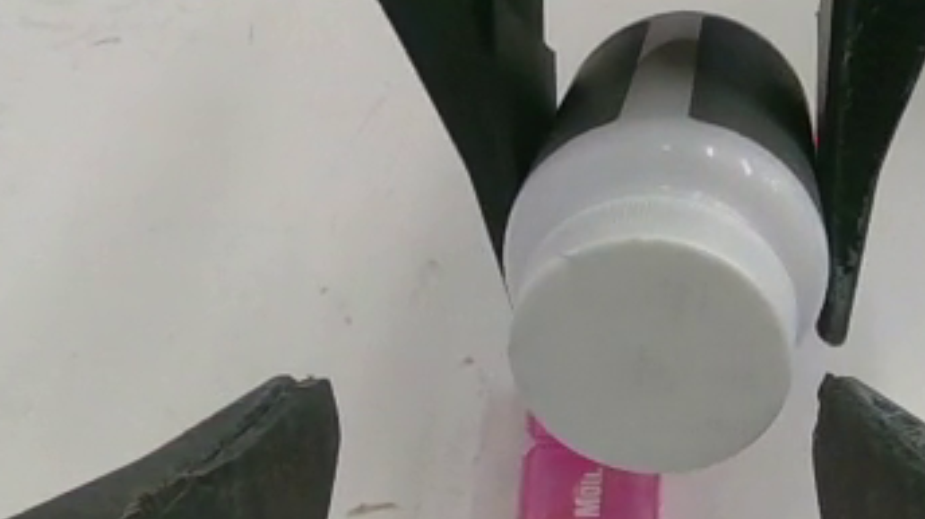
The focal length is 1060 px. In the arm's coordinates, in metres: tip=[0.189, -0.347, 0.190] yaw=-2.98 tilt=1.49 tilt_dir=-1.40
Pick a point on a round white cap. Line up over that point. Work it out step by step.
Round white cap: pixel (654, 305)
Spot straight below the gripper: (569, 406)
Gap right in the image ≈ 0.014 m
Gap up in the image ≈ 0.006 m
Image right, in the arm's axes = (cos(yaw), sin(yaw)) = (cos(-2.98), sin(-2.98)) = (-0.987, -0.161)
Image up, in the arm's axes = (-sin(yaw), cos(yaw)) = (0.161, -0.987)
Move = gap right · image right + gap up · image up = 0.014 · (-0.987, -0.161) + 0.006 · (0.161, -0.987) = (-0.013, -0.008) m
Goal = tip + move = (0.189, -0.347) + (-0.013, -0.008) = (0.176, -0.355) m
Distance to move = √((-0.013)² + (-0.008)²) = 0.015 m
Lined up already (within 0.02 m)? 0.015 < 0.02, so yes
